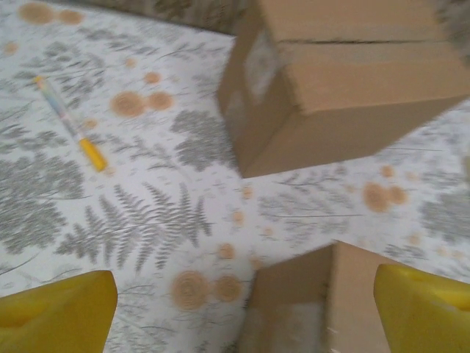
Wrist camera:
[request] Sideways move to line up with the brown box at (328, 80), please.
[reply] 75 mm right
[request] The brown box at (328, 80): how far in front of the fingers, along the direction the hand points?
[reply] approximately 186 mm
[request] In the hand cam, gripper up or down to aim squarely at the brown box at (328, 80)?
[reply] up
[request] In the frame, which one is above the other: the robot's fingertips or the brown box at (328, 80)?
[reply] the brown box at (328, 80)
